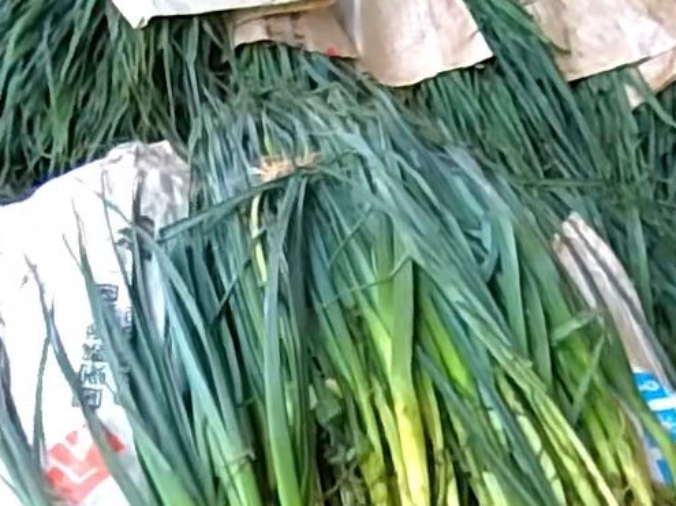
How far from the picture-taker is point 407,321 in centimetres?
63.4

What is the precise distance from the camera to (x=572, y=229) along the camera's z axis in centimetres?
87.2

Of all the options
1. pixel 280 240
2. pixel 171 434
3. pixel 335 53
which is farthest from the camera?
pixel 335 53

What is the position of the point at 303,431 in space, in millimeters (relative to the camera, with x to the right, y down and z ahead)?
(-23, 117, 534)

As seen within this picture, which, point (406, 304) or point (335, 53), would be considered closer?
point (406, 304)

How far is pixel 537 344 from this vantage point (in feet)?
2.156

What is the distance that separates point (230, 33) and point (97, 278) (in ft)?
1.877

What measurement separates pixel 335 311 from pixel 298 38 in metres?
0.651

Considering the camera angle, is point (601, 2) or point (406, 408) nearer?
point (406, 408)

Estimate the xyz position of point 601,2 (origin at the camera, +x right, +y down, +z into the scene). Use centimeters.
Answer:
(48.9, -46.7, 153.5)

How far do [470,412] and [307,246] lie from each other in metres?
0.230

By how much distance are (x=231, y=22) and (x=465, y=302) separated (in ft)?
2.267

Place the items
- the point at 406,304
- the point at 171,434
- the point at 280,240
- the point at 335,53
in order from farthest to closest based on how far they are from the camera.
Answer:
1. the point at 335,53
2. the point at 280,240
3. the point at 406,304
4. the point at 171,434

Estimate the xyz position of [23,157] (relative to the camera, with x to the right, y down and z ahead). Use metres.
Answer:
(-0.447, -0.136, 1.138)

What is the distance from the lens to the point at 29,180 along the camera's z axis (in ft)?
3.655

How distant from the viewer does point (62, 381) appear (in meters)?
0.626

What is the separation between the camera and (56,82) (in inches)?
45.56

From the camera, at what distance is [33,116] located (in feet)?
3.830

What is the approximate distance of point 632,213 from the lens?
3.356ft

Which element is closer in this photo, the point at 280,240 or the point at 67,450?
the point at 67,450

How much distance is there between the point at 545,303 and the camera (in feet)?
2.275

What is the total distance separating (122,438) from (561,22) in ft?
3.896

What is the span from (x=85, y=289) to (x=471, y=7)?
903 millimetres
